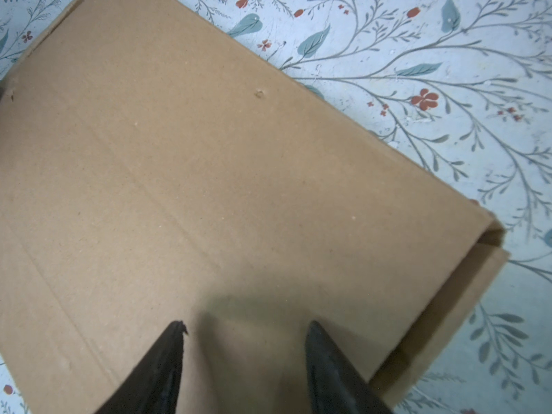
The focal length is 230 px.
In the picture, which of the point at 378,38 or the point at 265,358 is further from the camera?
the point at 378,38

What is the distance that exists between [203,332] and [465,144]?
0.189 meters

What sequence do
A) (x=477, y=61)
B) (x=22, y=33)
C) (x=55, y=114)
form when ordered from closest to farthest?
(x=55, y=114), (x=477, y=61), (x=22, y=33)

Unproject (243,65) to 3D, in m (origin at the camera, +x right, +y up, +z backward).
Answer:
(-0.019, 0.074, -0.126)

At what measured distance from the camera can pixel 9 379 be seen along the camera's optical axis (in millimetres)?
150

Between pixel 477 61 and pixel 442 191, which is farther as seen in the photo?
pixel 477 61

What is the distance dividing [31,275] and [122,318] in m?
0.060

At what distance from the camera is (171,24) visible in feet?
0.445

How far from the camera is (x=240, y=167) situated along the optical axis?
11.5 cm

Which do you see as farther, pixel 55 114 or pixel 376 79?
pixel 376 79

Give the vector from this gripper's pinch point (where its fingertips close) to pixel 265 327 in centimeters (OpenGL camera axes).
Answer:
(0.9, 0.0, -0.7)

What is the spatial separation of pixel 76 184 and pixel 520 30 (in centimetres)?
29.9

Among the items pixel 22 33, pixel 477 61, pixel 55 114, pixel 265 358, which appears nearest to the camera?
pixel 265 358

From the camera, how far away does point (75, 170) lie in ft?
0.390

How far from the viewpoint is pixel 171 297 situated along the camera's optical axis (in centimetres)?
10.4

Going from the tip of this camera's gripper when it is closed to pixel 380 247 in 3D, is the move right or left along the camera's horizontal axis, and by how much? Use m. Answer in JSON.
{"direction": "right", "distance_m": 0.057}

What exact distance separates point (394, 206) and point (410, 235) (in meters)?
0.013

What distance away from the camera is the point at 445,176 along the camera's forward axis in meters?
0.163

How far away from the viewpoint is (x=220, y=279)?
10.5 cm

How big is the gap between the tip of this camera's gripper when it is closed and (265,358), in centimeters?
1.5

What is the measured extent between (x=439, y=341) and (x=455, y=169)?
109mm

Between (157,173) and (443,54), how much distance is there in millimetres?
208

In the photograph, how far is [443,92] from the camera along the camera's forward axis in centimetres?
17.4

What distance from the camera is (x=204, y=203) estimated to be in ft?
0.369

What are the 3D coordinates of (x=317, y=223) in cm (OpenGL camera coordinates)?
(1.8, -0.7, -10.9)

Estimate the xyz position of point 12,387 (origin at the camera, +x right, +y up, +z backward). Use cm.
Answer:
(-19.5, -12.6, -14.9)

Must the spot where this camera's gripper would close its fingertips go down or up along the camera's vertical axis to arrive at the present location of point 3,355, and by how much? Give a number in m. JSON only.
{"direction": "down", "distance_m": 0.025}
